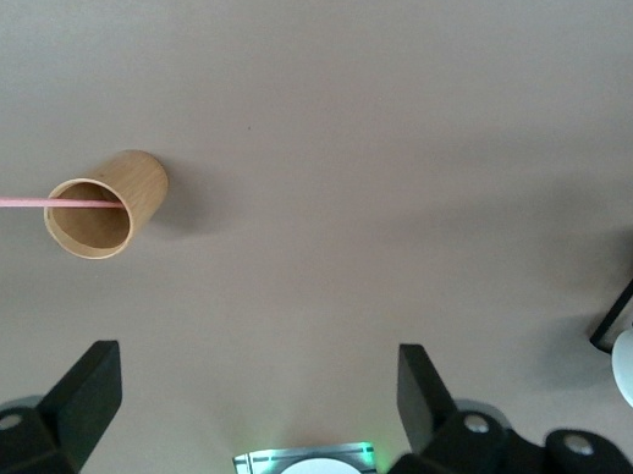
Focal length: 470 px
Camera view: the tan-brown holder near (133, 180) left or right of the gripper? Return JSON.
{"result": "left"}
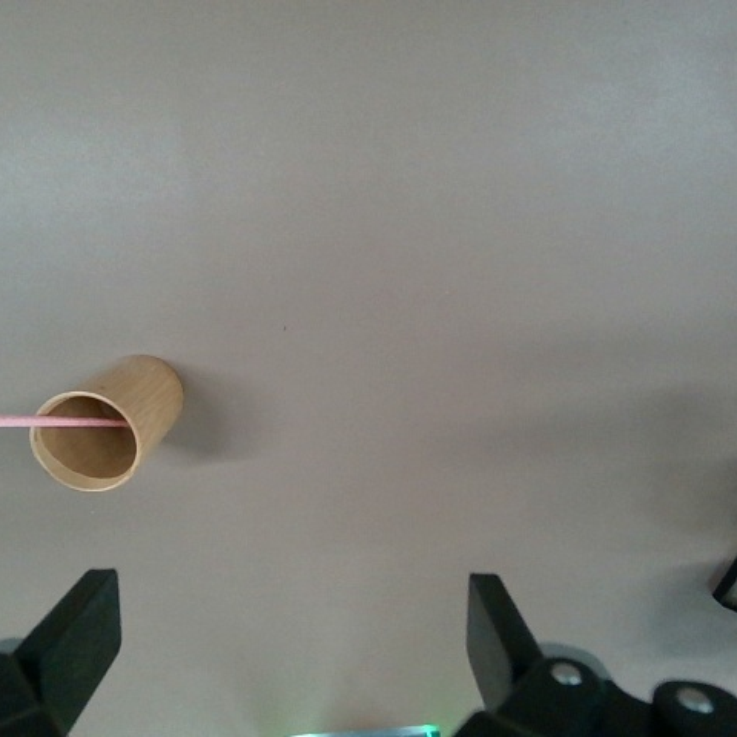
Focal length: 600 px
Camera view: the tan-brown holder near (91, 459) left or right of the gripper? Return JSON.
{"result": "left"}
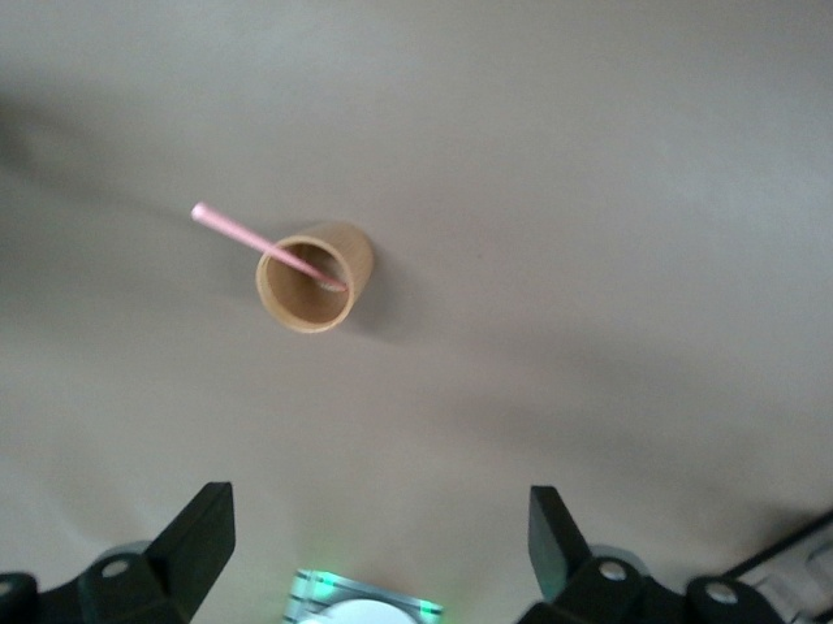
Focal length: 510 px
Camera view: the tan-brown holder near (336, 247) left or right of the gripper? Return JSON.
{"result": "left"}
